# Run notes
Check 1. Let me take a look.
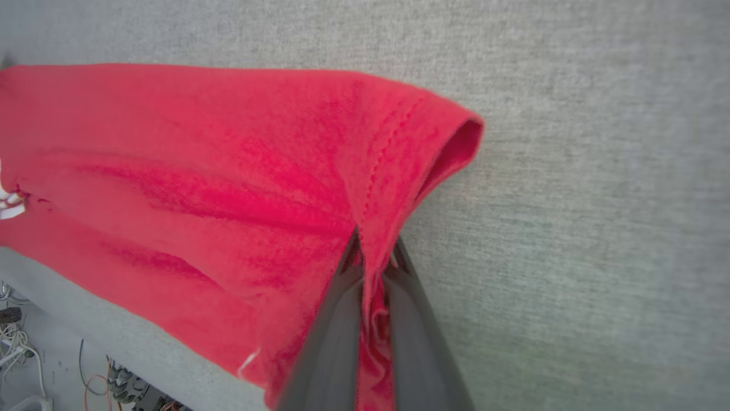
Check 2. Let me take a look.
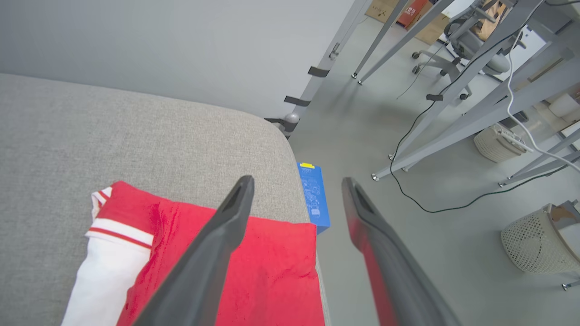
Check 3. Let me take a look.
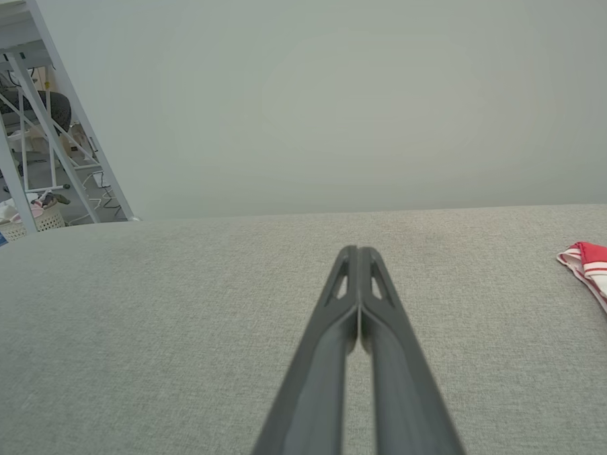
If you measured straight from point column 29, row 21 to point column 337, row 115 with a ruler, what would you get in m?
About 0.896 m, straight-line.

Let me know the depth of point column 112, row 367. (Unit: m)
Somewhere near 0.292 m.

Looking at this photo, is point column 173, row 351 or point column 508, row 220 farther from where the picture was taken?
Point column 508, row 220 is the farther one.

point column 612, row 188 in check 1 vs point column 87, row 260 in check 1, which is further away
I'd go with point column 87, row 260 in check 1.

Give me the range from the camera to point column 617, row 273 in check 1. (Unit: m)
Around 0.085 m.

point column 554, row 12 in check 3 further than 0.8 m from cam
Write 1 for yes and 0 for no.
0

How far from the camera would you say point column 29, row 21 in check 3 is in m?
About 0.914 m from the camera.

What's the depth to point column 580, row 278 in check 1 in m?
That's 0.089 m.

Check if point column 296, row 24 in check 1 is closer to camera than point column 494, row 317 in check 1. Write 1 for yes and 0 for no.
0

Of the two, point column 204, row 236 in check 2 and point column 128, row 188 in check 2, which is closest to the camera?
Point column 204, row 236 in check 2, by the look of it.

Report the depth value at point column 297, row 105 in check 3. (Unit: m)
The depth is 0.634 m.

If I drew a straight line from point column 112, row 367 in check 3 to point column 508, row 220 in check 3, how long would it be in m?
Best guess: 0.444 m.

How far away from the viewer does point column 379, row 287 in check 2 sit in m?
Looks like 0.066 m.

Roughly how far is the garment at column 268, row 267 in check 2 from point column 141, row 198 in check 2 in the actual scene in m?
The distance is about 0.147 m.

